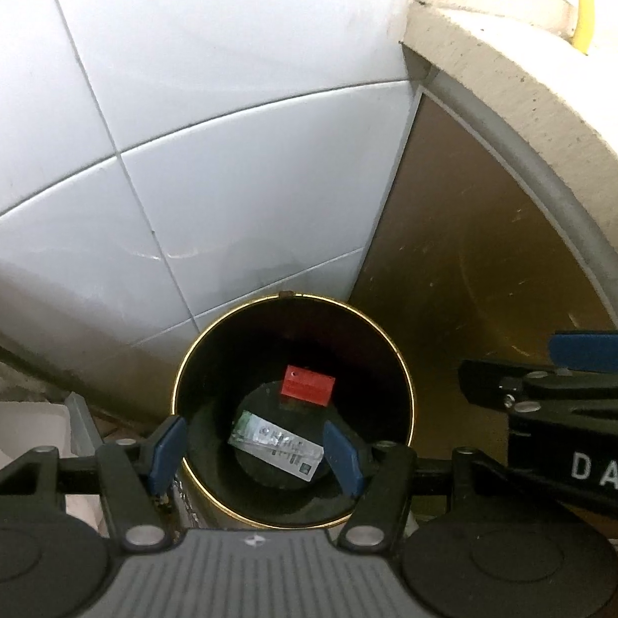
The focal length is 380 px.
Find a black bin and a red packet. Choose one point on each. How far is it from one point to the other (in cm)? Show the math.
Black bin: at (382, 341), depth ≈ 36.1 cm
Red packet: at (308, 386), depth ≈ 46.8 cm
Difference in the image plane ≈ 8.4 cm
Depth difference = 46.8 - 36.1 = 10.7 cm
Straight-line distance = sqrt(difference in the image plane^2 + depth difference^2) = sqrt(8.4^2 + 10.7^2) = 13.6 cm
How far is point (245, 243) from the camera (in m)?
0.342
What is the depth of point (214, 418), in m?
0.438
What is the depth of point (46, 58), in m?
0.122
